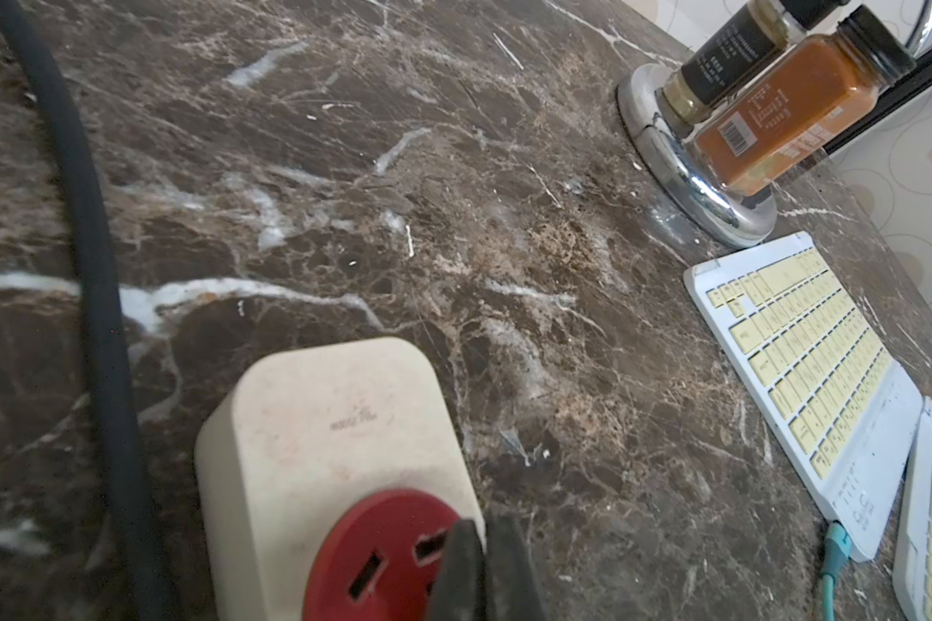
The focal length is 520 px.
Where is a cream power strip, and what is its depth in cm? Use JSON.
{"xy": [323, 447], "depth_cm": 9.9}
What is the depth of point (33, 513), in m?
0.09
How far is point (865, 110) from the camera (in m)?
0.29
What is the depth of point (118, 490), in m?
0.10
